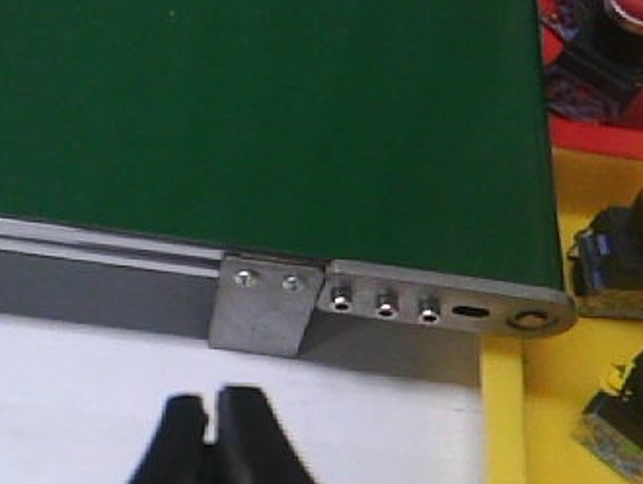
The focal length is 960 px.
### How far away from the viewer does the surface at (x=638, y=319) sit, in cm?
39.1 cm

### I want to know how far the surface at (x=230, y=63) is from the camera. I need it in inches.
13.2 in

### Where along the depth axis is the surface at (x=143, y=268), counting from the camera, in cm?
30.5 cm

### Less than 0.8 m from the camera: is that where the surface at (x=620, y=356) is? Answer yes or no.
yes

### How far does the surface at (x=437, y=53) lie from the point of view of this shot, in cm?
35.3 cm

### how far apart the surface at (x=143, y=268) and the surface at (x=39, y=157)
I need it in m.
0.049 m

